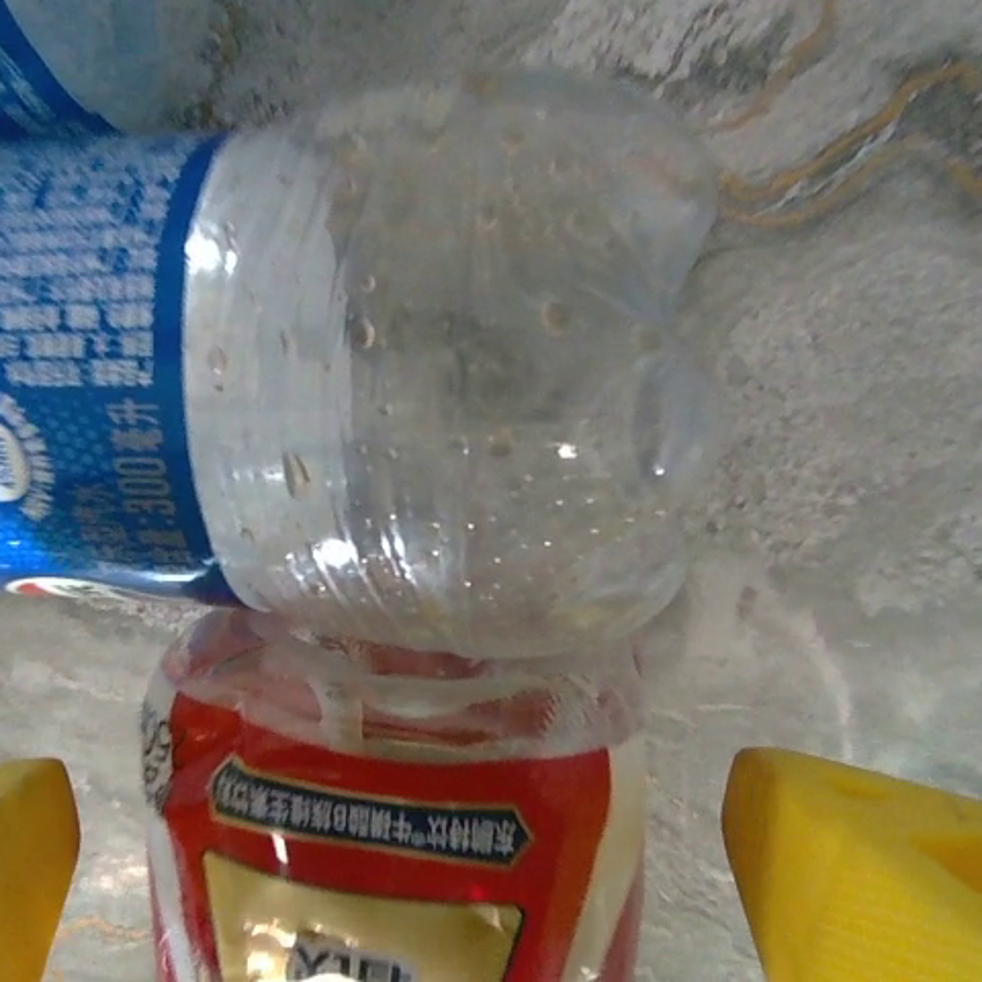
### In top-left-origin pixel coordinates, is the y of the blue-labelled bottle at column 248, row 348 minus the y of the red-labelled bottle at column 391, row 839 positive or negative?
Negative.

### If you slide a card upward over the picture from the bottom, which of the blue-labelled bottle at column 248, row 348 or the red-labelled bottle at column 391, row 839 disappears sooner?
The red-labelled bottle.

